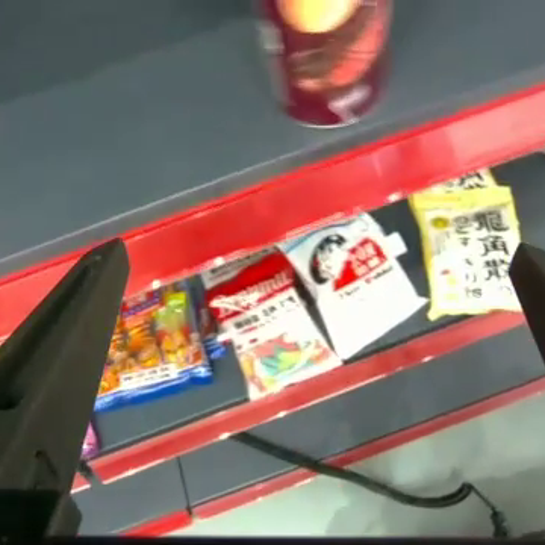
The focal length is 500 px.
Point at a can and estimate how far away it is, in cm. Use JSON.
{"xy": [321, 35], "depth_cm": 23.5}
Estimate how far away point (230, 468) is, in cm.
99.4
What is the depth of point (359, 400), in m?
1.013
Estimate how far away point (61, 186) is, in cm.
29.9
